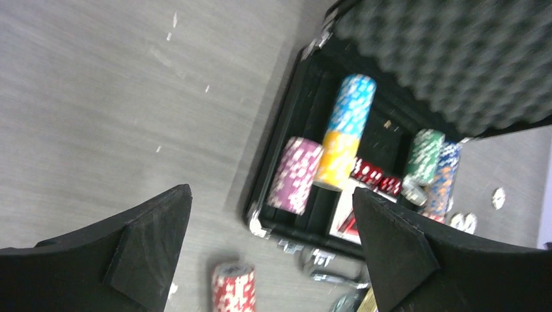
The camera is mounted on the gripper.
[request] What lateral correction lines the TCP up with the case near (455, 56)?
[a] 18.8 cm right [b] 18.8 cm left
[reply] [a] 18.8 cm right
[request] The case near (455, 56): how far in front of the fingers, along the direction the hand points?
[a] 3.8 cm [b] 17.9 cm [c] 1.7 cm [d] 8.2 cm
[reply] [b] 17.9 cm
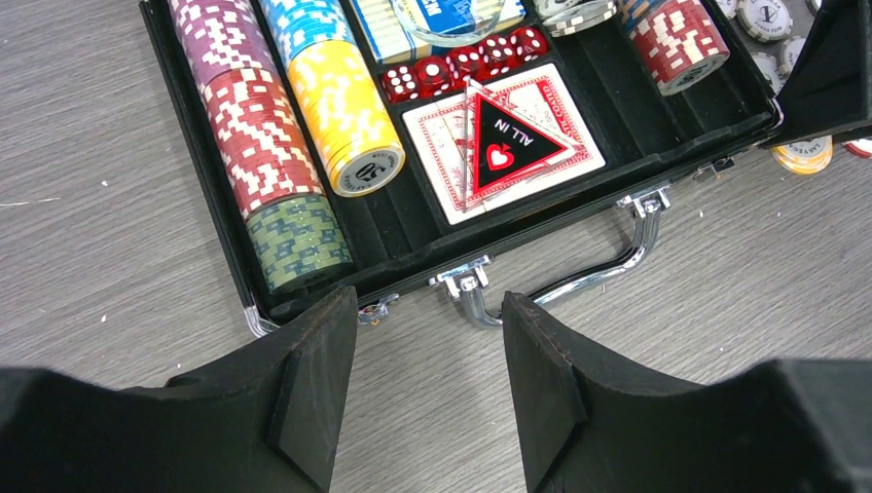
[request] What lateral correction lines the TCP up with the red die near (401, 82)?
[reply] 1.4 cm left
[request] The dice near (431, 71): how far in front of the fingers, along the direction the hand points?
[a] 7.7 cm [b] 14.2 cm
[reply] [b] 14.2 cm
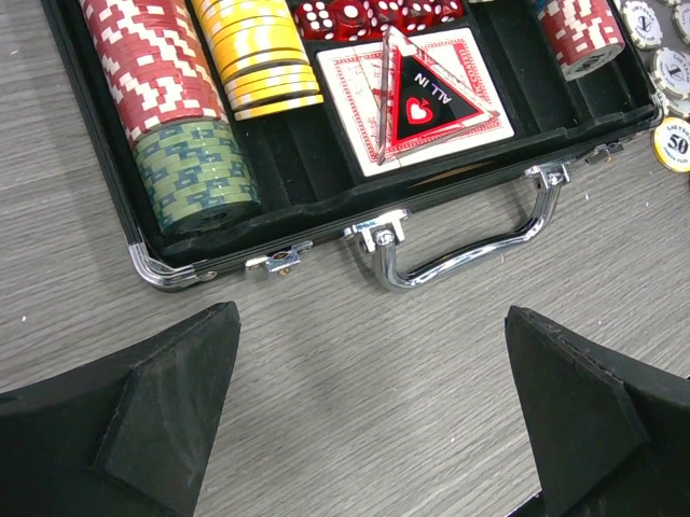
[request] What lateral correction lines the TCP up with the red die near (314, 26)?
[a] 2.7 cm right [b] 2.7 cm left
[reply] [b] 2.7 cm left
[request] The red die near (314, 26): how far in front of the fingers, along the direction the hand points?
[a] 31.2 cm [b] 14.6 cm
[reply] [b] 14.6 cm
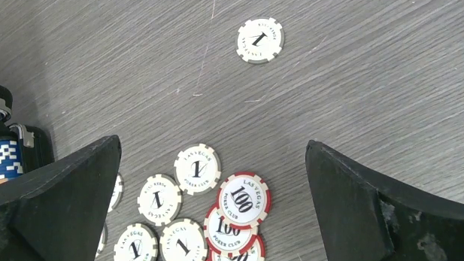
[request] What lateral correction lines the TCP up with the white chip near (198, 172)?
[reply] 1.2 cm left
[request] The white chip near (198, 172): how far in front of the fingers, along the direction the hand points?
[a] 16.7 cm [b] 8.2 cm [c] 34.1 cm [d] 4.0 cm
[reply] [d] 4.0 cm
